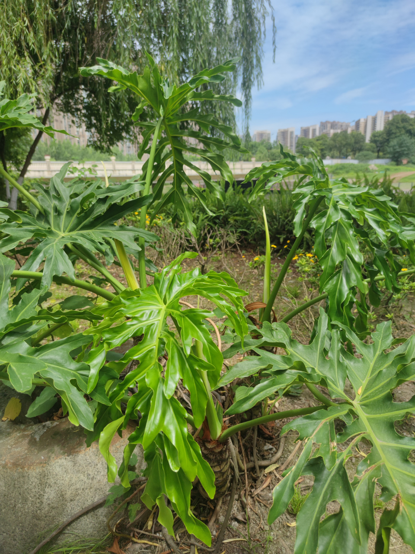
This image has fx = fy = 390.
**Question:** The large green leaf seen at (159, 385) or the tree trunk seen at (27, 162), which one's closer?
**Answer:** The closer one is the large green leaf.

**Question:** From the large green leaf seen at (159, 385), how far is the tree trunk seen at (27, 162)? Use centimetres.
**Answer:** That's roughly 474.7 centimetres.

